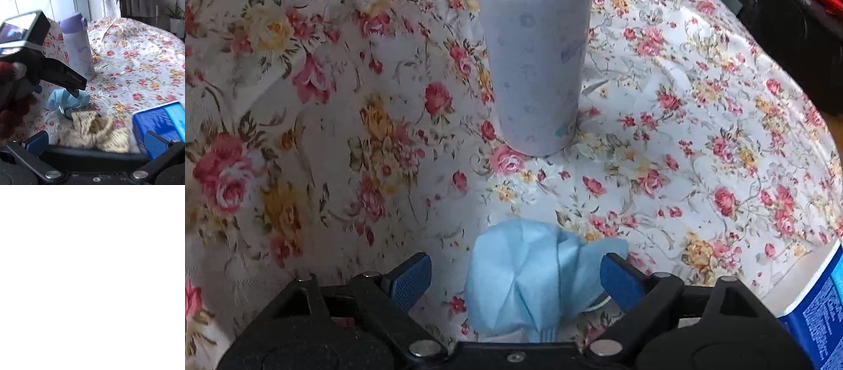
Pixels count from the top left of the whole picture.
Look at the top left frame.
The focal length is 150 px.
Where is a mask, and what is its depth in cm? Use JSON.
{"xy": [62, 100], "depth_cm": 29.0}
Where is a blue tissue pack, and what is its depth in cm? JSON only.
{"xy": [166, 121], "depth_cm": 20.6}
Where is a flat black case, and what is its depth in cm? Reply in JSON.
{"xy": [94, 157], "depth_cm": 18.2}
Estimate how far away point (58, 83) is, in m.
0.216
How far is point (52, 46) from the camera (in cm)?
38.9
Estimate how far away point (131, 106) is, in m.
0.311
